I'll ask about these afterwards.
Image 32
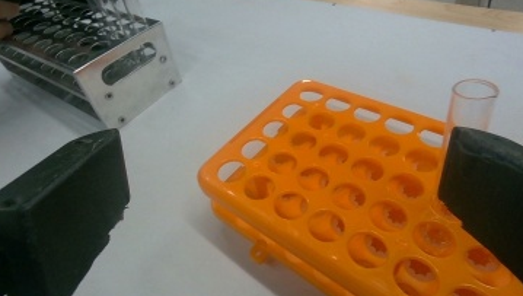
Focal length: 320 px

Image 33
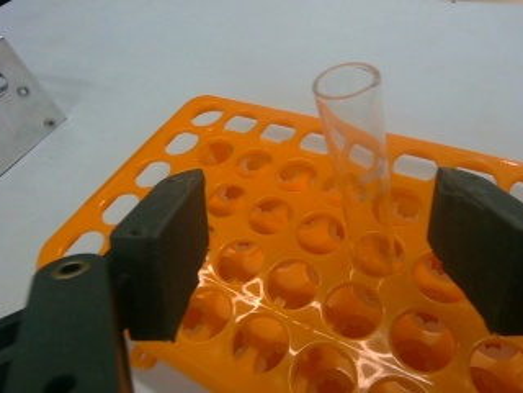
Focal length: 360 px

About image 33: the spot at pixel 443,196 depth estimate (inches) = 3
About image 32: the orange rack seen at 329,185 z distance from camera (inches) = 7
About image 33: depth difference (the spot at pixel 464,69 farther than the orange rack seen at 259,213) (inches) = 4
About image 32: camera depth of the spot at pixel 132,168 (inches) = 11
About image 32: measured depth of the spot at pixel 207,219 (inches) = 9
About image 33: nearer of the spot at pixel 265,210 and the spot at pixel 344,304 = spot at pixel 344,304
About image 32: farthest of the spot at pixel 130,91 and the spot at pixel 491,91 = spot at pixel 130,91
